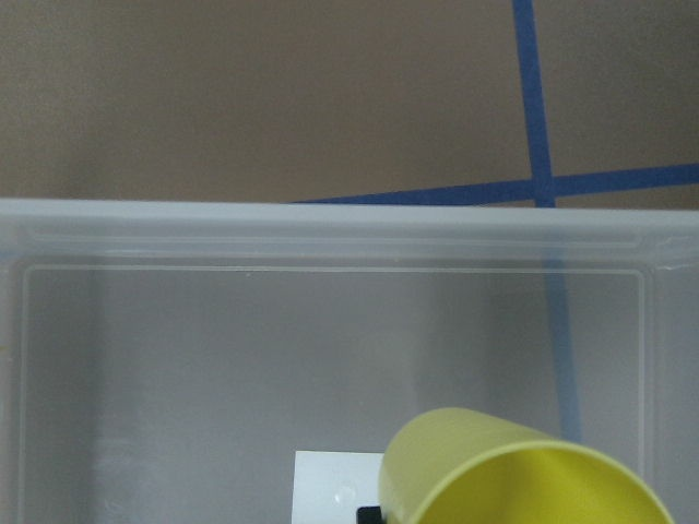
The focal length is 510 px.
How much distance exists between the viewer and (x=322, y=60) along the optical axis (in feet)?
0.779

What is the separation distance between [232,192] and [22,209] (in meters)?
0.109

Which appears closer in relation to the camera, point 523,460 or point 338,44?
point 523,460

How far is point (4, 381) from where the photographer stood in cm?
22.4

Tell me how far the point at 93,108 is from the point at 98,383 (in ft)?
0.409

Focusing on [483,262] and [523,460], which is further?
[483,262]

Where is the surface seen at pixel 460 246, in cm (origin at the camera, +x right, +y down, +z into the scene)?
(5.2, -0.9, 24.0)

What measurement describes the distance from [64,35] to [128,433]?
183 millimetres

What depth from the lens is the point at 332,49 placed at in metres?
0.238

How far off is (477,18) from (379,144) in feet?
0.255

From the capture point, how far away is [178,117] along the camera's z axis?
0.233 m

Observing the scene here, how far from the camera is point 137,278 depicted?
230mm

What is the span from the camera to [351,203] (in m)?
0.237

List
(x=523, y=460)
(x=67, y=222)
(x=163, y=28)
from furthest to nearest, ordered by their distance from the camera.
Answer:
(x=163, y=28), (x=523, y=460), (x=67, y=222)

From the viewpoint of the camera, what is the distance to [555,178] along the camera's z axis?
0.244 m

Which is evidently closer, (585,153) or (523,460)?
(523,460)

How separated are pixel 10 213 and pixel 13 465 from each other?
0.153 m

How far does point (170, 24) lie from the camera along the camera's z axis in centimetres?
23.3

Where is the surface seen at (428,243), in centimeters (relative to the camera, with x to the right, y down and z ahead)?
(3.7, -1.0, 23.9)

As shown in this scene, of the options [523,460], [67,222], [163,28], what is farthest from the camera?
[163,28]

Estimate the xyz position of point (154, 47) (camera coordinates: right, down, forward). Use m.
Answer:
(-0.090, -0.100, 0.233)

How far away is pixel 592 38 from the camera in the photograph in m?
0.246

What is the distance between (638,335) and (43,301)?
278 millimetres
